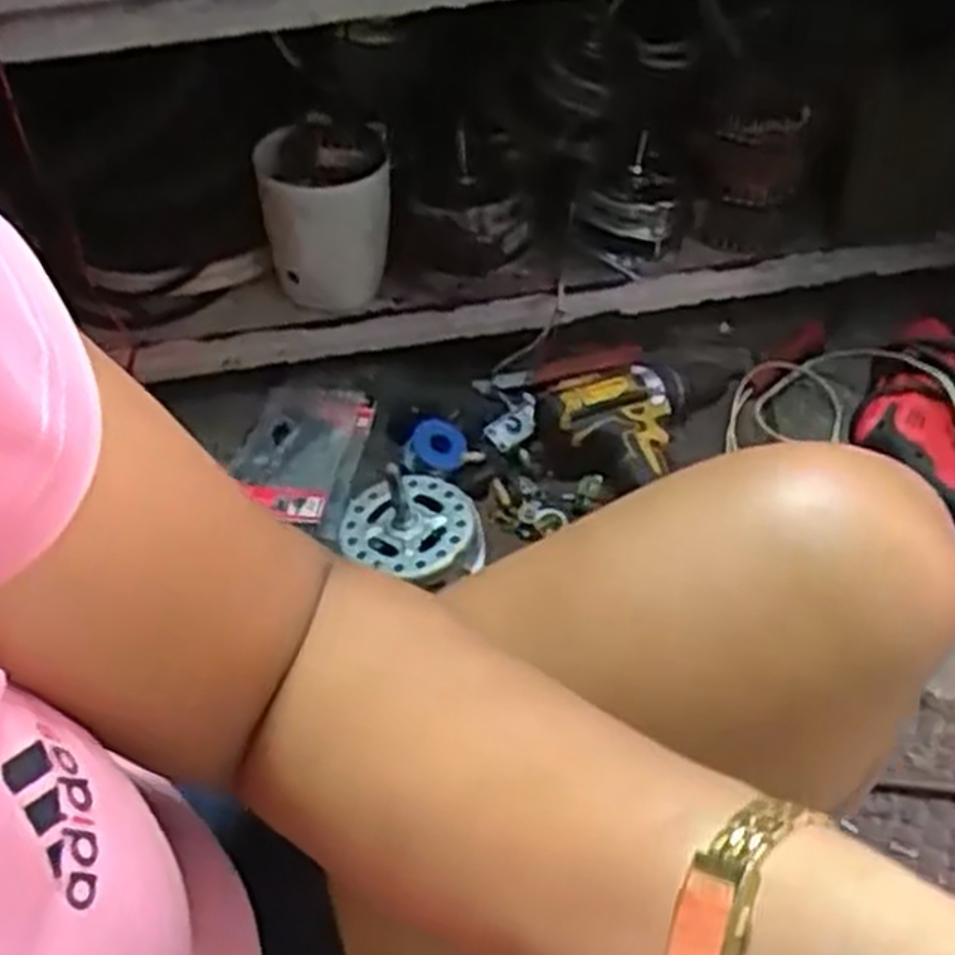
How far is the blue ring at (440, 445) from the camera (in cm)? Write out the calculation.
Opposite edges: (407, 445), (467, 445)
True span ~ 5.6 cm
Span in pixels = 467 - 407 = 60 px
Focal length ~ 1080 px
Depth = focal length * true span / span in pixels = 1080 * 5.6 / 60 = 100.8 cm
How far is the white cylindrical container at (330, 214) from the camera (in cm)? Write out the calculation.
Opposite edges: (313, 114), (348, 315)
True span ~ 19.8 cm
Span in pixels = sqrt((348 - 313)**2 + (315 - 114)**2) = 204 px
Depth = focal length * true span / span in pixels = 1080 * 19.8 / 204 = 104.8 cm
